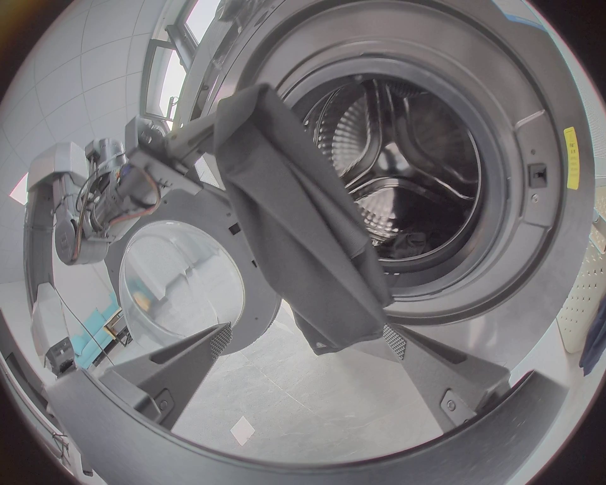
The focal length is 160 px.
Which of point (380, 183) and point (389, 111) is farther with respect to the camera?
point (380, 183)

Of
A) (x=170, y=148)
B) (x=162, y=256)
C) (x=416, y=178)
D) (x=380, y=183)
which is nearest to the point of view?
(x=170, y=148)

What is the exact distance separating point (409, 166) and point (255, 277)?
0.43 metres

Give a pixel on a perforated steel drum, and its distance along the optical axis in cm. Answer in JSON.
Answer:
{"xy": [378, 158], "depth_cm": 36.5}

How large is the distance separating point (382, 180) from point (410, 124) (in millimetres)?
158

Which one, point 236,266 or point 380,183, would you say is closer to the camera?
point 236,266

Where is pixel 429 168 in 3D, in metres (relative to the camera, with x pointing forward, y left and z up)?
(0.312, -0.300, 0.176)

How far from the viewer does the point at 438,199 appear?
34.4 centimetres

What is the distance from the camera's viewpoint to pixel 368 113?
32.5cm

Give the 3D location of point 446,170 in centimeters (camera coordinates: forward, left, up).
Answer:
(29.4, -34.4, 17.3)

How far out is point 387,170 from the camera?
37.4 cm

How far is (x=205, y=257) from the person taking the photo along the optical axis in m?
0.29

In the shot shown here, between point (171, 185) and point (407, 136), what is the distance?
45.0 centimetres

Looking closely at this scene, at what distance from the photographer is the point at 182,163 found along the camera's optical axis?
0.437 feet

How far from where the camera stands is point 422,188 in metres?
0.35

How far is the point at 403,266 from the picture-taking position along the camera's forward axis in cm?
26.4

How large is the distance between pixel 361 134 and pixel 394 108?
0.11 metres

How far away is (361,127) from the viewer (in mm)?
353
